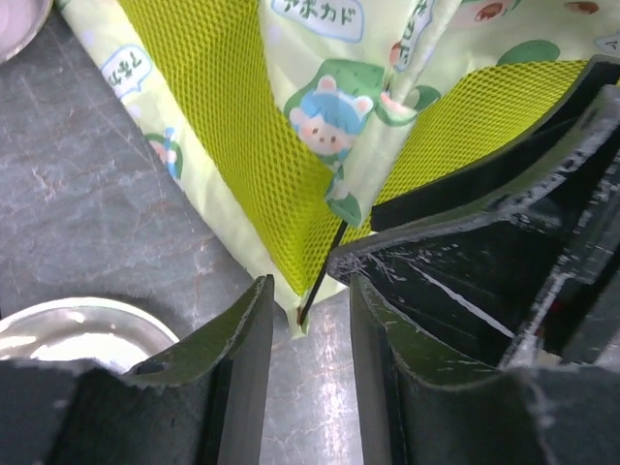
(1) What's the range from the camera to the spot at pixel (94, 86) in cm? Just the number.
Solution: 29.7
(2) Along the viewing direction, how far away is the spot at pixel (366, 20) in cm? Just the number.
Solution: 17.7
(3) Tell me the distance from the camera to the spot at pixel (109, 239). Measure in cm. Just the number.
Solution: 28.8
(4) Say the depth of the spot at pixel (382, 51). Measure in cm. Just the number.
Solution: 17.8
